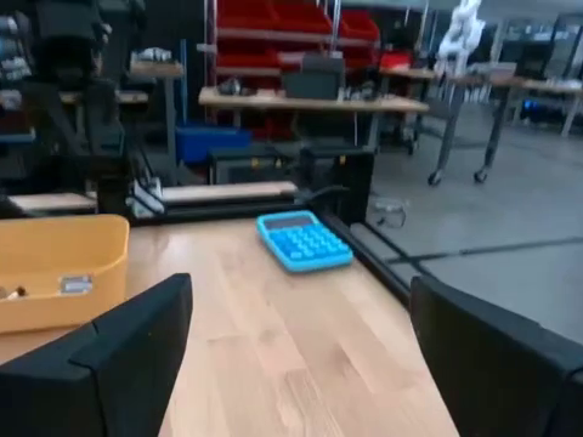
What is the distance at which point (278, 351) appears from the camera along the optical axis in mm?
420

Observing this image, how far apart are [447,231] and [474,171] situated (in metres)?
1.645

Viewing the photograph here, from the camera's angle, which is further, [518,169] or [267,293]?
[518,169]

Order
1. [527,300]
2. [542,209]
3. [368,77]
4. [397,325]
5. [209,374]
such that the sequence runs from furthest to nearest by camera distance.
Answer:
1. [368,77]
2. [542,209]
3. [527,300]
4. [397,325]
5. [209,374]

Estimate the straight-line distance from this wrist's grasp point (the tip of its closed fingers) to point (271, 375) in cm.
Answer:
31.0

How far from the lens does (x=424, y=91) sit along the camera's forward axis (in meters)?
3.725

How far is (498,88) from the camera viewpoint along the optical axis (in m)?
3.560

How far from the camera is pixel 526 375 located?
6.9 cm

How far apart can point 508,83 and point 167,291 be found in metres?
4.048

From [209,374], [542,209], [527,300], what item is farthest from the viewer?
[542,209]

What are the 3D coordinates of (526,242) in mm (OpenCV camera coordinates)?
(1553, 158, 2702)

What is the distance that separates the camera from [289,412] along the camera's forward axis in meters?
0.350

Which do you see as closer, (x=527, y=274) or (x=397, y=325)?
(x=397, y=325)

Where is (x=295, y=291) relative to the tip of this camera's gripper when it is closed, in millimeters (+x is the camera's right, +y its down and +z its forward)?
(1, 78, 413)

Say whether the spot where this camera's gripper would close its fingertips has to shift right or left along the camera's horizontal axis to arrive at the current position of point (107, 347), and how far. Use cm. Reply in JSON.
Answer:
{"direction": "left", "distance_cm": 3.3}

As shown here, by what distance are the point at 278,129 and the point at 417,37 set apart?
6.107ft

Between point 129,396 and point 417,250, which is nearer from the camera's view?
point 129,396

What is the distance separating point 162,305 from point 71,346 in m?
0.021

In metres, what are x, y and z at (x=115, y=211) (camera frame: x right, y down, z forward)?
(-0.292, -0.011, 0.636)

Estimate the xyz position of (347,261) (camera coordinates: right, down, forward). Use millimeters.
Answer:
(82, 63, 585)

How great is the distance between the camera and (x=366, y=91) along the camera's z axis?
324.7cm

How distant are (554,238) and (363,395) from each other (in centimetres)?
294.6

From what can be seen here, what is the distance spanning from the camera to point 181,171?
9.209ft

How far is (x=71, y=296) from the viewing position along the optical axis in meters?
0.405

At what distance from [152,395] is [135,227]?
24.82 inches

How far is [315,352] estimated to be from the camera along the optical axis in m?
0.423

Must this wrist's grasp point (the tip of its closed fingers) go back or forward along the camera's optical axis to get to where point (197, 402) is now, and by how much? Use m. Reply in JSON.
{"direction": "forward", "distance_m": 0.240}
